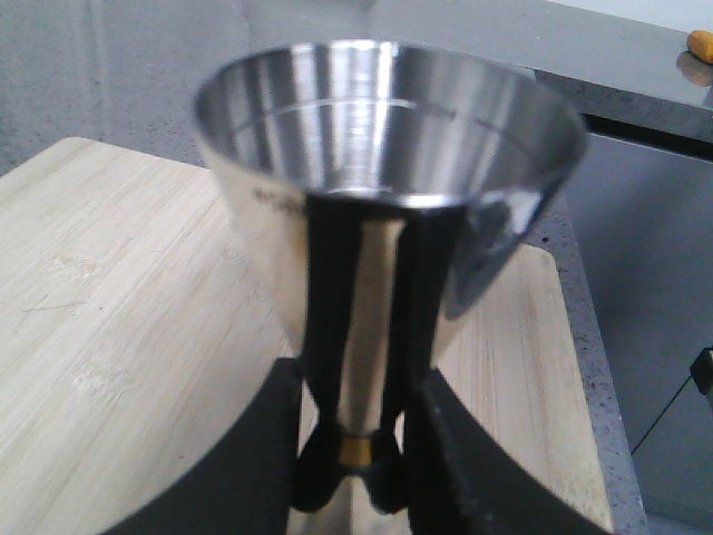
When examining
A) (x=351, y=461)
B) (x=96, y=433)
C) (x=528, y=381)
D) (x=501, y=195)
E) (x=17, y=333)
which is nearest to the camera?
(x=501, y=195)

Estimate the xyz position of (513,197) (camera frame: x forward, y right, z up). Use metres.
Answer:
(0.065, 0.019, 0.006)

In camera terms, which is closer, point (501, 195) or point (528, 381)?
point (501, 195)

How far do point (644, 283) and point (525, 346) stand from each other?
0.64m

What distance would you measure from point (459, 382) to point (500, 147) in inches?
5.52

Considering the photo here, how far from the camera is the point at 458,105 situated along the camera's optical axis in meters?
0.11

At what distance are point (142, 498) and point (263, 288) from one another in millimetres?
106

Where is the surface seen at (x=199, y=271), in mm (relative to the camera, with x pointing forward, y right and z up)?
(254, -73, -12)

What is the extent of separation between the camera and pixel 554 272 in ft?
1.00

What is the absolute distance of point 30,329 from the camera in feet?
0.69

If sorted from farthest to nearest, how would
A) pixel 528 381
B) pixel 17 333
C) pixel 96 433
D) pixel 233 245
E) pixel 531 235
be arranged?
pixel 531 235
pixel 233 245
pixel 528 381
pixel 17 333
pixel 96 433

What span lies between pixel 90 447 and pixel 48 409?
2.2 centimetres

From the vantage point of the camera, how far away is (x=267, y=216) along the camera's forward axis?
0.226 ft

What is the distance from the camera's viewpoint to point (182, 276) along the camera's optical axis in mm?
249

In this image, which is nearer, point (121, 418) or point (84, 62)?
point (121, 418)

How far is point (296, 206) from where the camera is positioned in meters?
0.06

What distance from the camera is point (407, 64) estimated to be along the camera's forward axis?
113 millimetres

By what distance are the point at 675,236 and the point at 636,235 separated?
0.05 meters

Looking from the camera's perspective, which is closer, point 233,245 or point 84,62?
point 233,245

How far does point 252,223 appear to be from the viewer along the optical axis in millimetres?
73

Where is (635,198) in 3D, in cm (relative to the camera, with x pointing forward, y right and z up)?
(74.3, 37.3, 6.2)

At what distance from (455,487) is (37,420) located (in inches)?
6.21

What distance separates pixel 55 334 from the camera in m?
0.21
